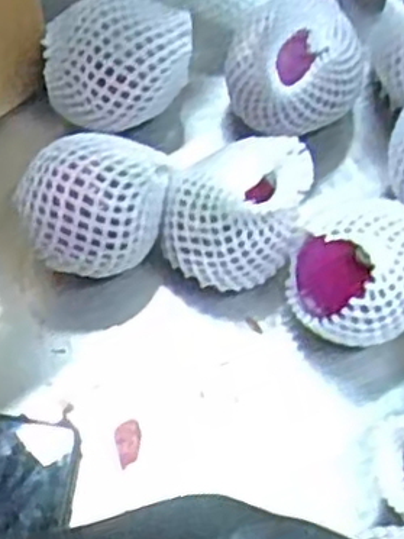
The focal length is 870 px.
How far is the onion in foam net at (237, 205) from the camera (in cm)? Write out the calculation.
Endpoints: (237, 140), (237, 293)
Physical span ~ 8.8 cm
Apparent span = 293 - 140 = 153 px
Distance = focal length * physical span / apparent span = 870 * 8.8 / 153 = 50.0 cm
